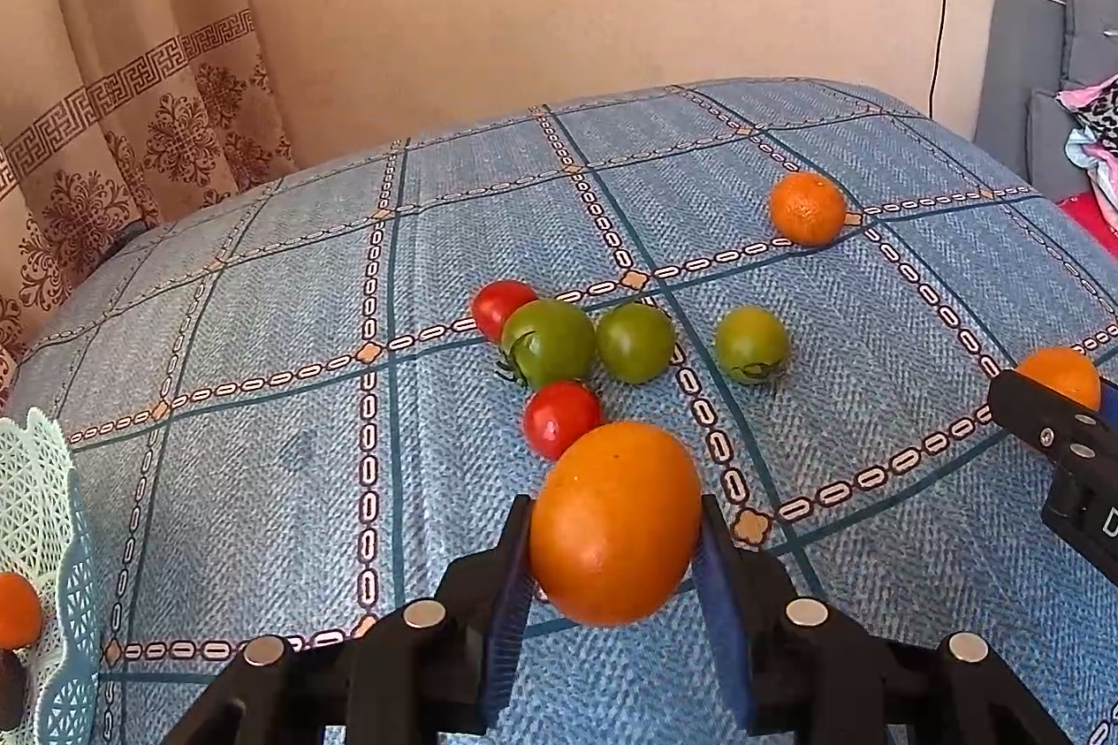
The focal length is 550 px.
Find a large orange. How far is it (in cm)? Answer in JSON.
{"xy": [614, 528], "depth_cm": 9.7}
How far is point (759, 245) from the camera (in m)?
0.257
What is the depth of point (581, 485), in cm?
10.1
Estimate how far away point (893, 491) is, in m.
0.165
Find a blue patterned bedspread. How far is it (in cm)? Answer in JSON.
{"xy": [285, 408], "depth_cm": 20.9}
